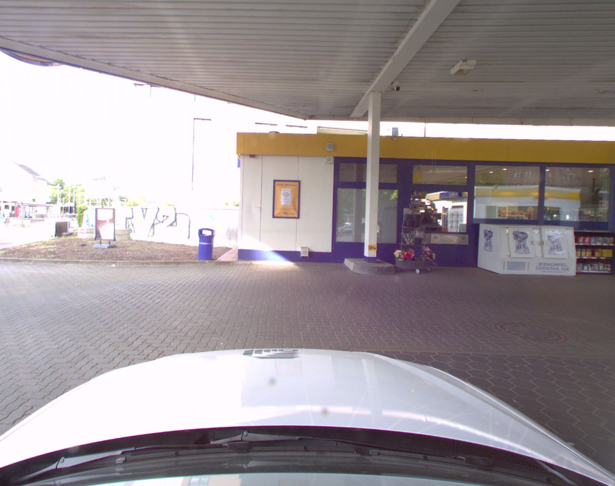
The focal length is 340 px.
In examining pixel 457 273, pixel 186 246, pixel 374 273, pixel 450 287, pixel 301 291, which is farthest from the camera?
pixel 186 246

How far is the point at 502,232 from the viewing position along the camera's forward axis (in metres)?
9.02

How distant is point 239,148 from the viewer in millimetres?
8964

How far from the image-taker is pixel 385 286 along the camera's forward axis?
7117 mm

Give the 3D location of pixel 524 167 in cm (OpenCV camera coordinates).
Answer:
(623, -221, 1058)

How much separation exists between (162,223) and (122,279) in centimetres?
964

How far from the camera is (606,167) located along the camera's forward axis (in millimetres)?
10249

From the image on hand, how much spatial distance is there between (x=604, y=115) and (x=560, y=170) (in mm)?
2233

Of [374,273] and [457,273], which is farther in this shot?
[457,273]

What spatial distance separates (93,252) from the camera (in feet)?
35.9

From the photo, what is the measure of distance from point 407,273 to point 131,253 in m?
8.41

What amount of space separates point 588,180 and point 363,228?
953 centimetres

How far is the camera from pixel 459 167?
10.6 metres

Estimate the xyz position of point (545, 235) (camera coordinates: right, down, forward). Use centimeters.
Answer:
(577, -23, 908)

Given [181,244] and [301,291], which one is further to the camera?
[181,244]

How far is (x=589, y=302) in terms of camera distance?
6.78 metres

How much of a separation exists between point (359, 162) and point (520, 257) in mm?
4518

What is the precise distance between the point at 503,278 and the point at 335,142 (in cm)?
517

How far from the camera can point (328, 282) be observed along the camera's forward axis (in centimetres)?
733

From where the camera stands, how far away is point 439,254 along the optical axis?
32.3ft

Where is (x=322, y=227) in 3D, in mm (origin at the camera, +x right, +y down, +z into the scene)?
(360, -431, 9460)

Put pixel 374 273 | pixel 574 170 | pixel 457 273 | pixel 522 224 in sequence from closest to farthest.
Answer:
pixel 374 273 < pixel 457 273 < pixel 522 224 < pixel 574 170

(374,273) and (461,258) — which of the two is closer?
(374,273)
